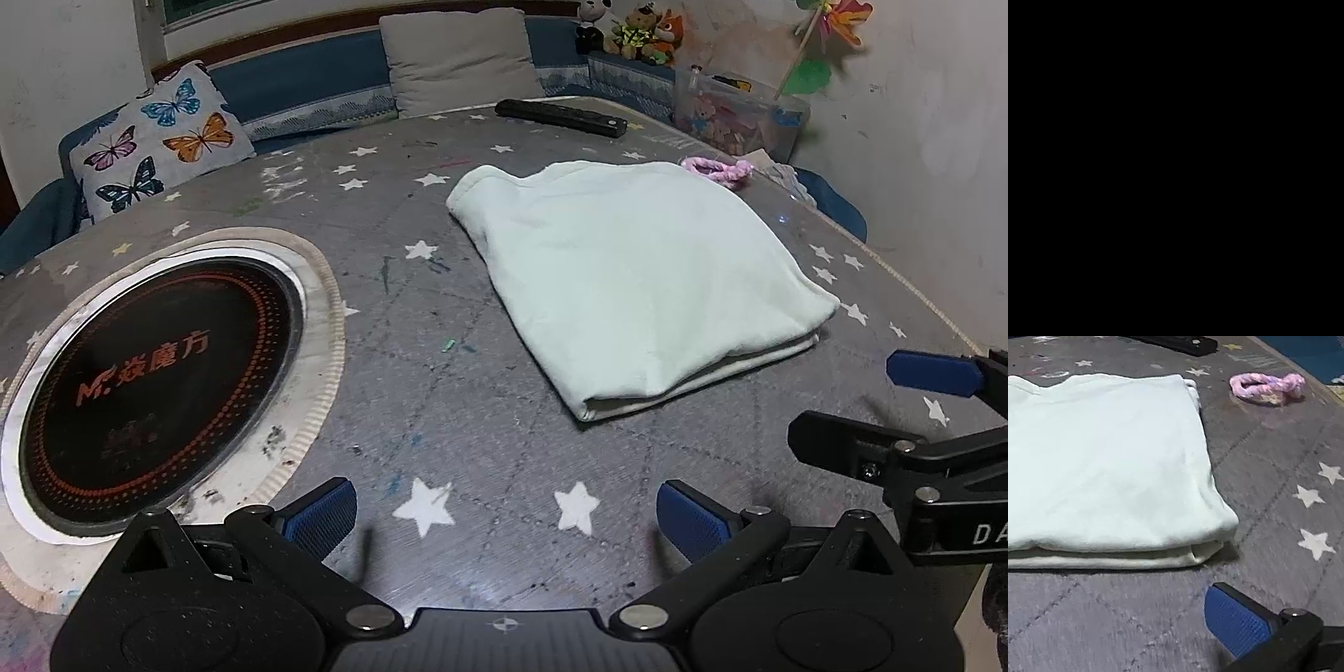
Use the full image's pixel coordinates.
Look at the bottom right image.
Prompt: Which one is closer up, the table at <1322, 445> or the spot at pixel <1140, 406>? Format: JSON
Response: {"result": "spot at pixel <1140, 406>"}

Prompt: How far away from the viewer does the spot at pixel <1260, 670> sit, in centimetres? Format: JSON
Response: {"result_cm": 7.2}

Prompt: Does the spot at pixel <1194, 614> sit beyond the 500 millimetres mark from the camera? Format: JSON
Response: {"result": false}

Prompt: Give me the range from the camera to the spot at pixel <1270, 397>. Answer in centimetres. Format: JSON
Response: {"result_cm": 39.2}

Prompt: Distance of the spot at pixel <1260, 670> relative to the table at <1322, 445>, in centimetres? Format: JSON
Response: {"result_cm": 28.7}

